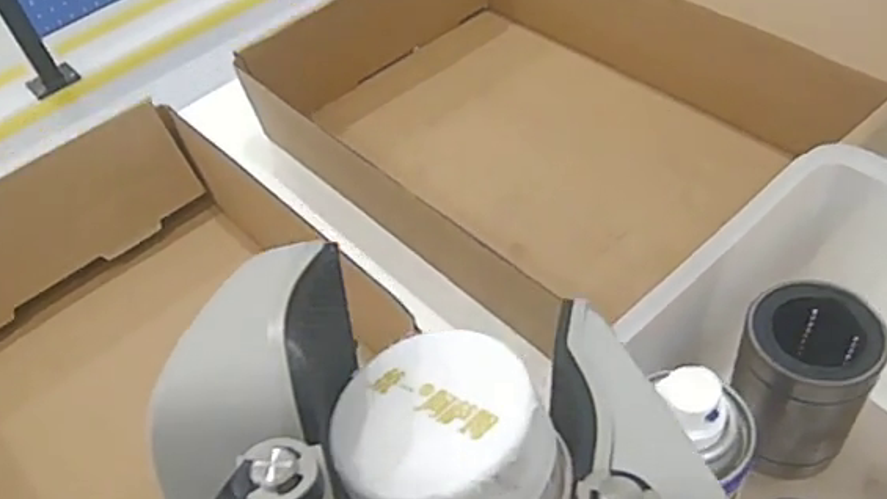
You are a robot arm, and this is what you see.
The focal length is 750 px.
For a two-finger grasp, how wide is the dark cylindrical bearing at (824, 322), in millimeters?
48 millimeters
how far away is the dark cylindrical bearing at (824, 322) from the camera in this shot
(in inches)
12 inches
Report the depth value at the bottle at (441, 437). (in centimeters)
12 centimeters
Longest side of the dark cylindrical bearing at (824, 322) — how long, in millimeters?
77 millimeters
